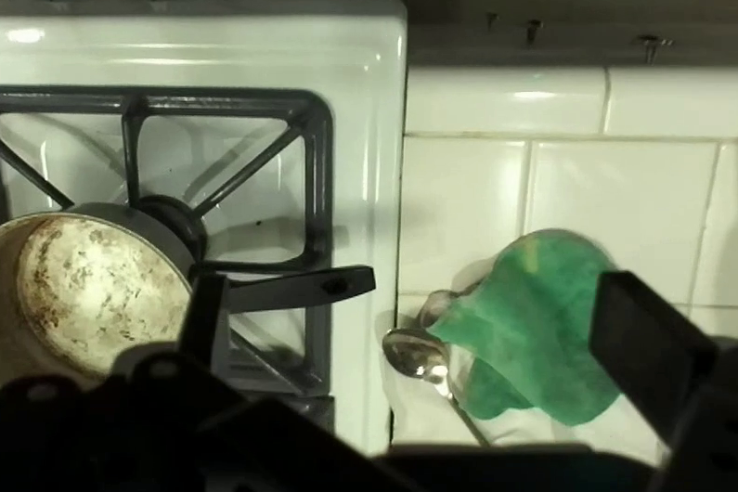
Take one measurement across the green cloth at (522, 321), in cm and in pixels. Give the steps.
True size ≈ 11.6 cm
Opposite edges: (521, 236), (525, 407)
Size in pixels = √((525 − 521)² + (407 − 236)²) = 171 px
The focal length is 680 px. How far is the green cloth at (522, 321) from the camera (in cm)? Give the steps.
Depth = focal length × true size ÷ size in pixels = 680 × 11.6 ÷ 171 = 46.1 cm
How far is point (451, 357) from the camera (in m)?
0.487
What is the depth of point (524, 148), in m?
0.458
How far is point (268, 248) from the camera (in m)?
0.516
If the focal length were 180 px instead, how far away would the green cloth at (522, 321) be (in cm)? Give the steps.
Depth = focal length × true size ÷ size in pixels = 180 × 11.6 ÷ 171 = 12.2 cm
